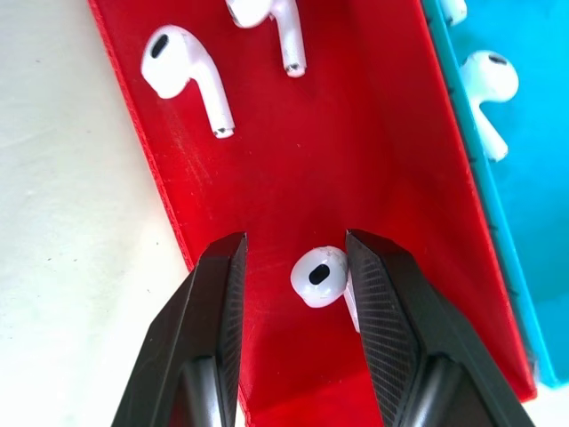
(1) how far away is the blue tray located at (x=525, y=178) from the camera in this shot
Solution: 125 millimetres
(2) From the camera, how far is point (x=244, y=155)?
Solution: 117 millimetres
(3) Need the closer of point (x=470, y=97) and point (x=220, y=260) to the camera.
Solution: point (x=220, y=260)
